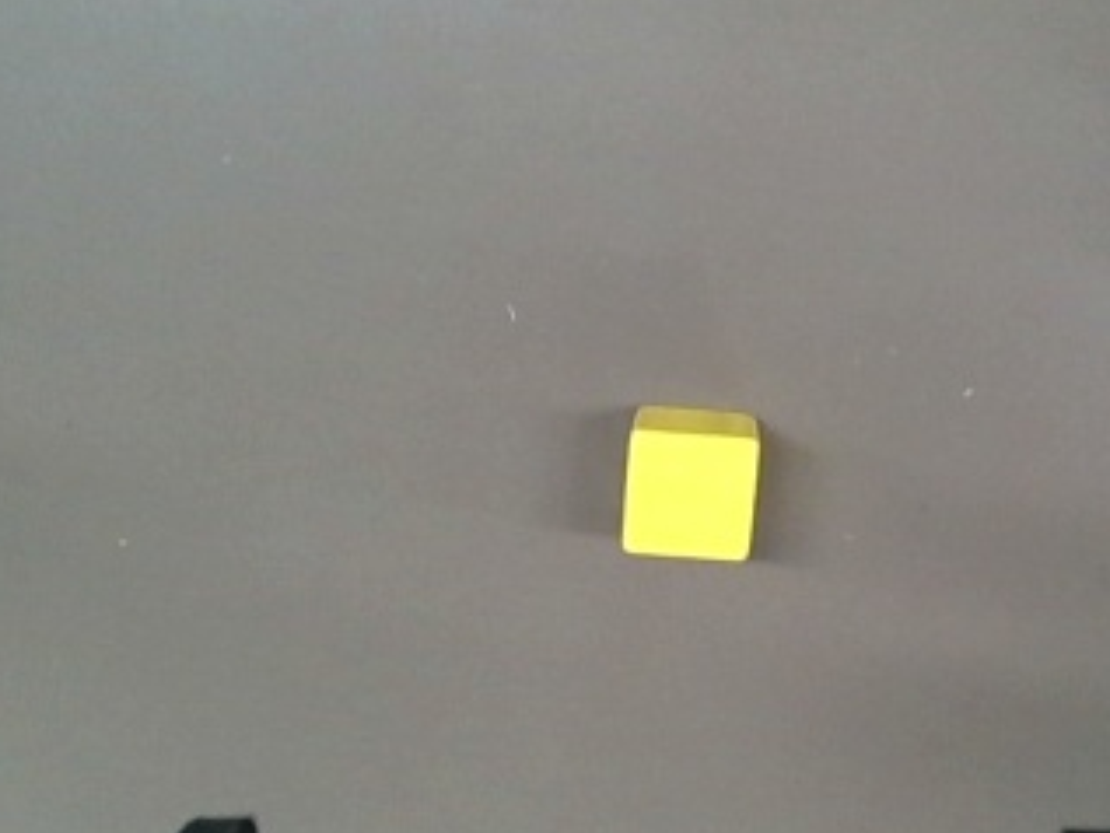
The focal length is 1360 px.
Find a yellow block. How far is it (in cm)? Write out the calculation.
Position in the image: (695, 460)
Edges: (629, 478), (754, 487)
Span in pixels = sqrt((754 - 629)^2 + (487 - 478)^2) = 125 px
Actual span: about 4.8 cm
Depth = focal length * actual span / span in pixels = 1360 * 4.8 / 125 = 52.2 cm
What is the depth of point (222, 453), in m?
0.566
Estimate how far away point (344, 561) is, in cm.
57.4
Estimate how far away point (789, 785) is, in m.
0.592
